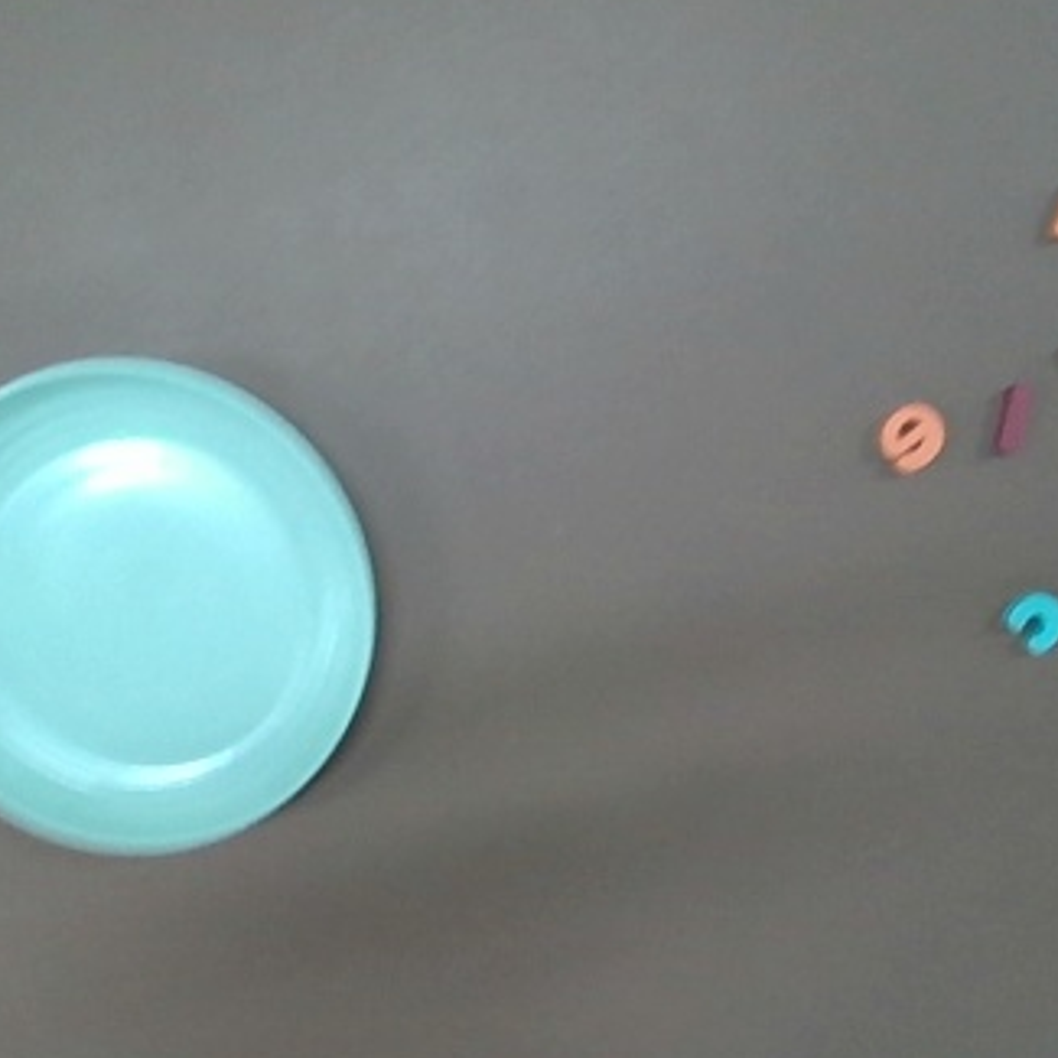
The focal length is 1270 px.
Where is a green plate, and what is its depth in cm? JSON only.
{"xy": [122, 581], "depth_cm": 52.0}
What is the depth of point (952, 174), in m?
0.502
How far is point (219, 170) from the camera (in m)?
0.493
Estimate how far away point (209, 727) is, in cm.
53.2
